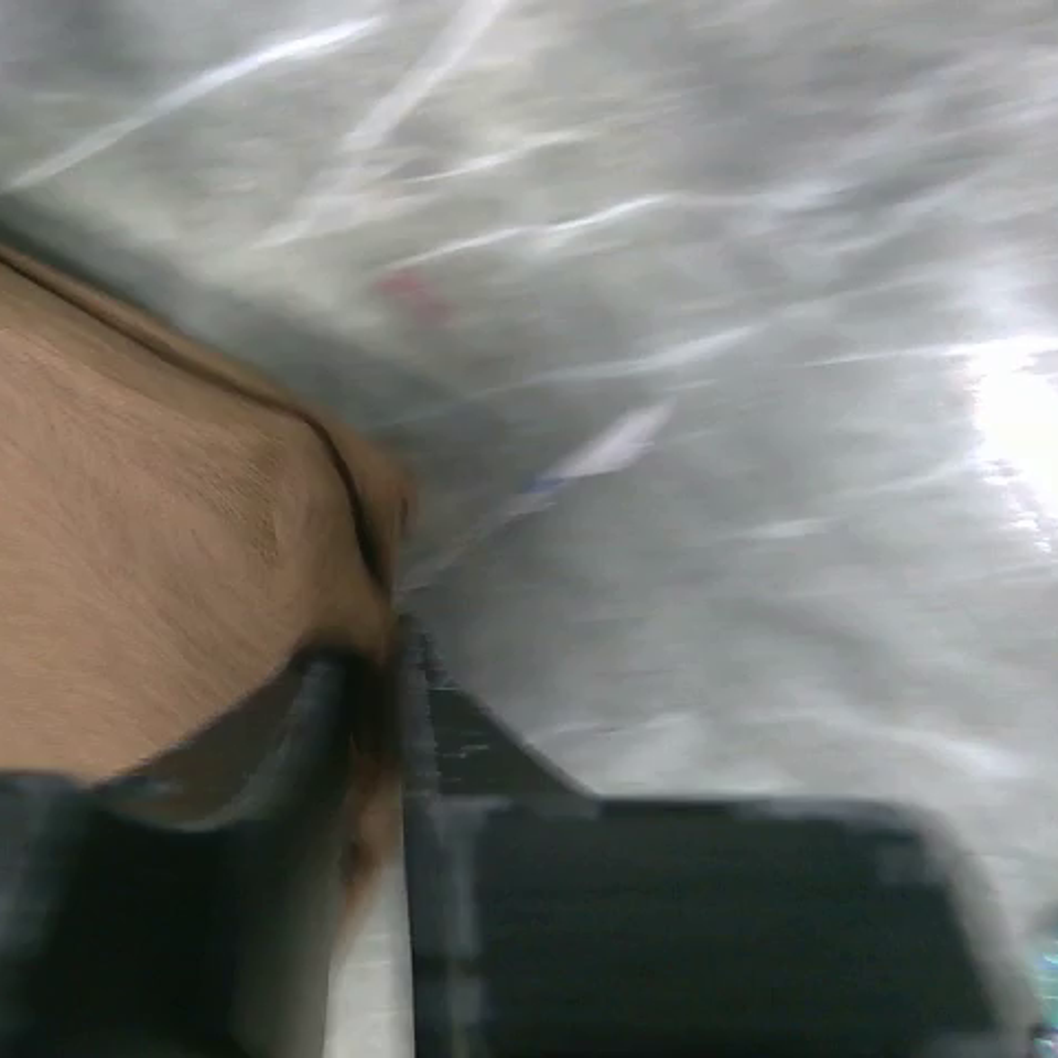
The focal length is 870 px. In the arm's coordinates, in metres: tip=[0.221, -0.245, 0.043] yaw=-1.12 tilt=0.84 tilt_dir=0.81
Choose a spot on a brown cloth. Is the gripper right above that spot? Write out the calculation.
Brown cloth: at (27, 534)
Going straight down, the gripper lands at: (445, 604)
Offset right in the image ≈ -0.107 m
Offset up in the image ≈ 0.009 m
Image right, in the arm's axes = (cos(yaw), sin(yaw)) = (cos(-1.12), sin(-1.12)) = (0.436, -0.900)
Image up, in the arm's axes = (-sin(yaw), cos(yaw)) = (0.900, 0.436)
Move = offset right × image right + offset up × image up = -0.107 × (0.436, -0.900) + 0.009 × (0.900, 0.436) = (-0.039, 0.100) m
Target = tip + move = (0.221, -0.245) + (-0.039, 0.100) = (0.182, -0.145) m
Length of the move = √((-0.039)² + 0.100²) = 0.107 m
Lined up (within 0.02 m)? 0.107 ≥ 0.02, so no
